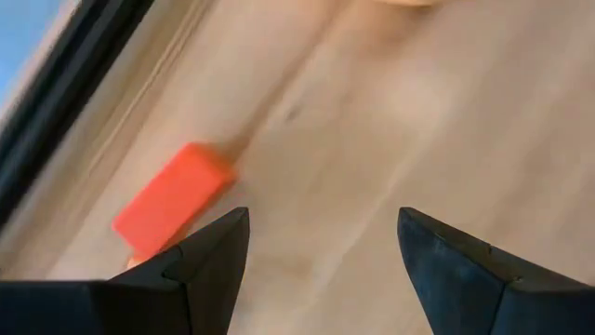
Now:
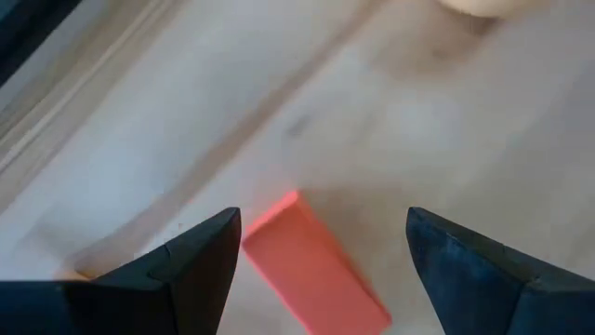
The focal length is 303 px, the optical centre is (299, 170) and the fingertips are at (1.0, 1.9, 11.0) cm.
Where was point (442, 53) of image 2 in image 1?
[390, 41]
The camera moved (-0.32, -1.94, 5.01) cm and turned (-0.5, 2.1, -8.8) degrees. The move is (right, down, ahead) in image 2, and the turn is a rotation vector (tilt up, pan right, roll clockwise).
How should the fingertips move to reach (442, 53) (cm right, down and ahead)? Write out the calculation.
In image 1: (390, 41)
Lens distortion: small
Corrected for the turn = (390, 41) rotated by (0.5, -2.1, 8.8) degrees = (397, 54)
Disparity in x = 397 - 442 = -45 px
Pixels from centre = 397 - 299 = 98 px
Depth = (focal length · move right - pixels from centre · move ahead) / disparity = (303 · (-0.32) - 98 · 5.01) / (-45) = (-96.96 - 490.98) / (-45) = -587.94 / (-45) = 13.1 cm
Right of the camera = (x - centre x) · depth / focal length = (442 - 299) · 13.1 / 303 = 6.2 cm
Down from the camera = (y - centre y) · depth / focal length = (53 - 170) · 13.1 / 303 = -5.1 cm
From the fingertips = (right, down, depth) - fingertips = (6.2, -5.1, 13.1) - (1.0, 1.9, 11.0) = (5.2, -7.0, 2.1) cm
Between the fingers? no
